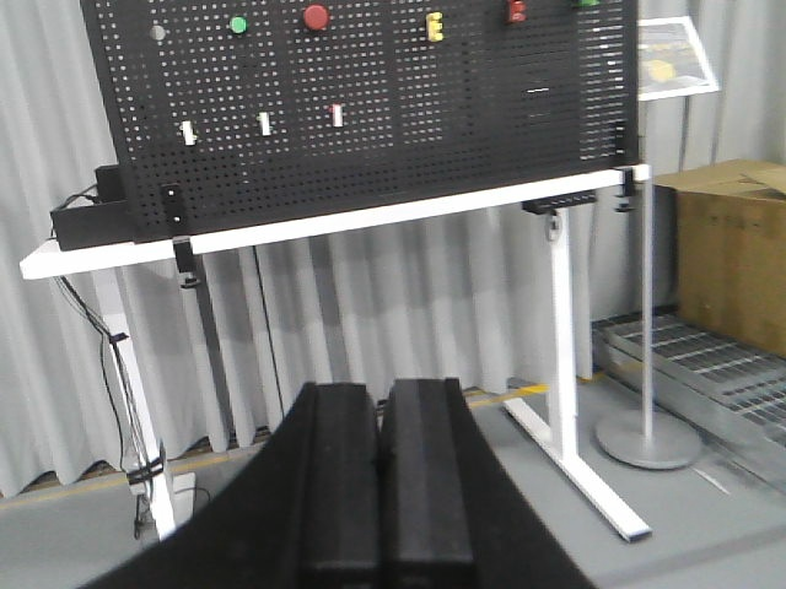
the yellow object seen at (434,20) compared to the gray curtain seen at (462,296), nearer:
The yellow object
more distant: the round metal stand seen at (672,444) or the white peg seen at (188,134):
The round metal stand
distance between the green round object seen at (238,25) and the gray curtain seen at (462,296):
1.230 metres
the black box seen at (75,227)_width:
0.073 metres
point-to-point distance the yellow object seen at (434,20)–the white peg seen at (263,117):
0.341 metres
